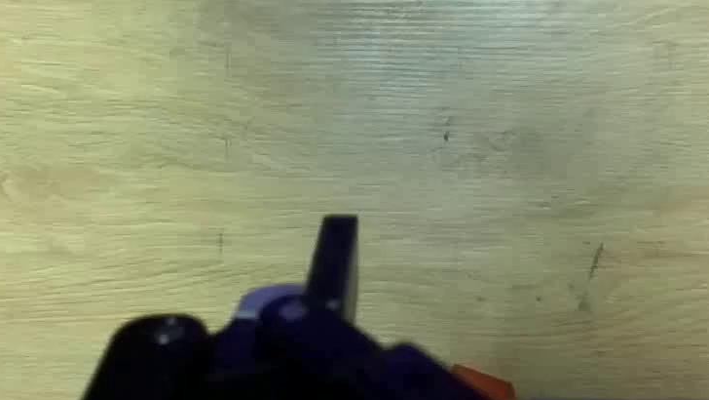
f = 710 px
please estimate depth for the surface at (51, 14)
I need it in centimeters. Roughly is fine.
The camera is 49 cm from the surface at (51, 14).
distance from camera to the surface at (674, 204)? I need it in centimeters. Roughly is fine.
The depth is 43 cm.
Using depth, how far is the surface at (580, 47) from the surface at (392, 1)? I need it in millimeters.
I'd say 121 mm.
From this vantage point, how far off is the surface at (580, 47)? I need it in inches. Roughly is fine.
The depth is 17 in.
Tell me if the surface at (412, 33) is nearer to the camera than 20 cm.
No
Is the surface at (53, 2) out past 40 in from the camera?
No
